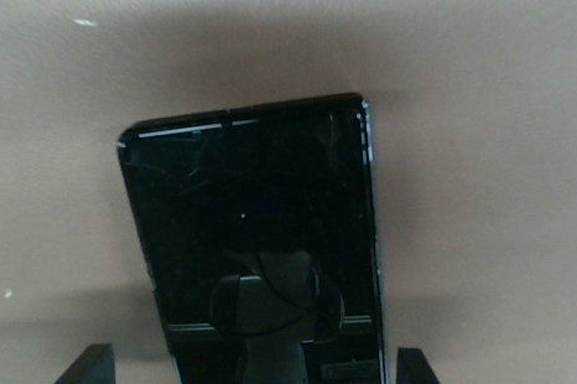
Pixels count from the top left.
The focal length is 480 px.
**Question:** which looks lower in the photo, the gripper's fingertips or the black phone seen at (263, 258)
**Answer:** the gripper's fingertips

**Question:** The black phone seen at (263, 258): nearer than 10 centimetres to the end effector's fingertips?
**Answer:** yes

